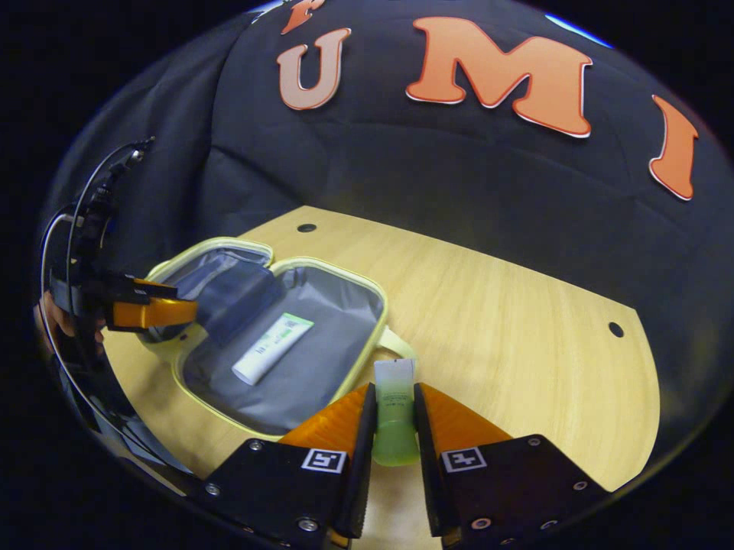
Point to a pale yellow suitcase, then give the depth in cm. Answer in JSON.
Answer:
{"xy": [365, 347], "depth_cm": 26.7}

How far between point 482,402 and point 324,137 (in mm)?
746

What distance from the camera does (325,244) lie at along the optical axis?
602 mm

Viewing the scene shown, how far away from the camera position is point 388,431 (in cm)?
9.6

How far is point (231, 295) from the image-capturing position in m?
0.321

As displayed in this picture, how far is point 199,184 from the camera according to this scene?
757 mm

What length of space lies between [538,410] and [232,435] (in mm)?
418

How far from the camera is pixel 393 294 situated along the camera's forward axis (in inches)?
17.84

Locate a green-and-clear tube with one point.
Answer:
[394,416]

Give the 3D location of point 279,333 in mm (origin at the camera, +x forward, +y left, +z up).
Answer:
(327, 126, -93)

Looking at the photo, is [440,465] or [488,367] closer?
[440,465]

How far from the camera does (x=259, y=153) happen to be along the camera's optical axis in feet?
2.351

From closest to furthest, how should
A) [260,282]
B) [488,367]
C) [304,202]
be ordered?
[488,367] < [260,282] < [304,202]

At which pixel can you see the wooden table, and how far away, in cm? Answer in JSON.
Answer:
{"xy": [511, 328], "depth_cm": 37.7}

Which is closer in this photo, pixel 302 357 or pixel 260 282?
pixel 302 357

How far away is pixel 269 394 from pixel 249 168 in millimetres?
842

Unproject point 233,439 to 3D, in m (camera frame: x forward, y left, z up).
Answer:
(0.204, 0.176, -0.228)

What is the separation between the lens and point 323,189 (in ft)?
2.354

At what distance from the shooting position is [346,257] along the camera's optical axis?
0.553 metres

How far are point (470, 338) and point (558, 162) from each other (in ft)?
1.403
